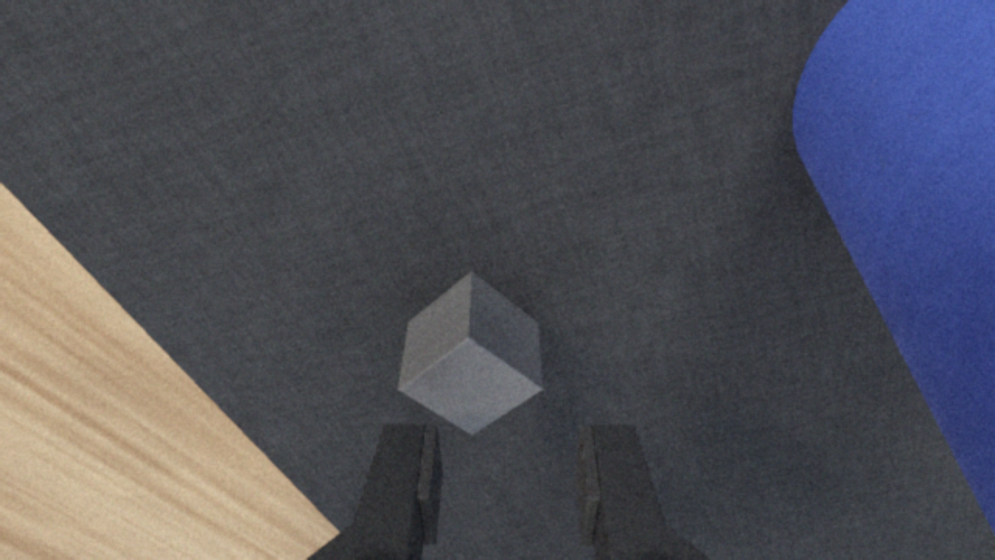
(1) Identify whether pixel 296,436 is left or right of the gripper in the image.
Solution: Left
(2) How much left-right adjustment before the fingers are lined up with the block? I need it in meters.
Solution: Left: 0.007 m
(3) How far are the gripper fingertips from pixel 771,276? I need it in meters.
Solution: Approx. 0.067 m
(4) Please find the distance between pixel 219,268 and the gripper's fingertips. I need it in meters.
Solution: Approx. 0.071 m
(5) How far in the gripper's pointing direction does the block lie beyond the fingertips? I need it in meters.
Solution: Approx. 0.011 m
(6) how much further does the gripper need to advance to be level with pixel 296,436
I need it in meters.
Solution: Approx. 0.032 m
